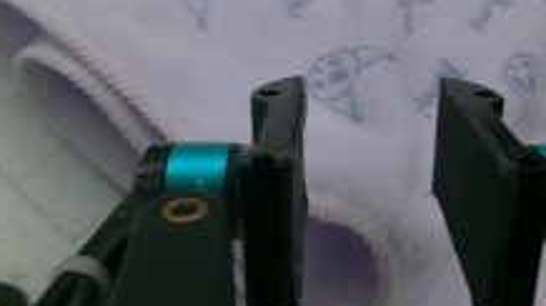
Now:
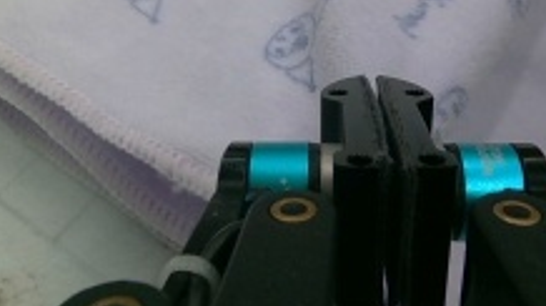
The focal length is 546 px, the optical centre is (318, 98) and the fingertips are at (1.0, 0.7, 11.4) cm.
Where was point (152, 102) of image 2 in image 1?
[198, 108]
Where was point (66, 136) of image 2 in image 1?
[126, 124]
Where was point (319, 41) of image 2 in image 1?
[360, 79]
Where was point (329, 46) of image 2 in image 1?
[369, 86]
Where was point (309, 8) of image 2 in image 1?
[346, 44]
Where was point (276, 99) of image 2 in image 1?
[322, 128]
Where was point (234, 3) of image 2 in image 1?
[274, 23]
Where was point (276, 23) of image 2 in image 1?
[315, 53]
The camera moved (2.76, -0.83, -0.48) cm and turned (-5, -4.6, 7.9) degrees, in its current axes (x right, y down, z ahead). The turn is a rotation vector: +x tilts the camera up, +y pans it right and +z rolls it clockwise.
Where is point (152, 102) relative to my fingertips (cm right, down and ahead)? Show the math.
Match in image 1: (198, 108)
Lens distortion: small
Corrected for the turn = (198, 108) rotated by (5, 4.6, -7.9) degrees = (242, 74)
Shift in x = 242 - 152 = 90 px
Pixels from centre = 242 - 318 = -76 px
Depth = (focal length * move right - pixels from centre * move ahead) / shift = (546 * 2.76 - (-76) * (-0.48)) / 90 = (1506.96 - 36.48) / 90 = 1470.48 / 90 = 16.3 cm
Right of the camera = (x - centre x) * depth / focal length = (152 - 318) * 16.3 / 546 = -5.0 cm
Down from the camera = (y - centre y) * depth / focal length = (102 - 98) * 16.3 / 546 = 0.1 cm
From the fingertips = (right, down, depth) - fingertips = (-5.0, 0.1, 16.3) - (1.0, 0.7, 11.4) = (-6.0, -0.6, 4.9) cm
Between the fingers? no
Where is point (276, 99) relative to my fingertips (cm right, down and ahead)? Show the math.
Match in image 1: (322, 128)
Lens distortion: small
Corrected for the turn = (322, 128) rotated by (5, 4.6, -7.9) degrees = (367, 77)
Shift in x = 367 - 276 = 91 px
Pixels from centre = 367 - 318 = 49 px
Depth = (focal length * move right - pixels from centre * move ahead) / shift = (546 * 2.76 - 49 * (-0.48)) / 91 = (1506.96 - (-23.52)) / 91 = 1530.48 / 91 = 16.8 cm
Right of the camera = (x - centre x) * depth / focal length = (276 - 318) * 16.8 / 546 = -1.3 cm
Down from the camera = (y - centre y) * depth / focal length = (99 - 98) * 16.8 / 546 = 0.0 cm
From the fingertips = (right, down, depth) - fingertips = (-1.3, 0.0, 16.8) - (1.0, 0.7, 11.4) = (-2.3, -0.7, 5.4) cm
Between the fingers? no
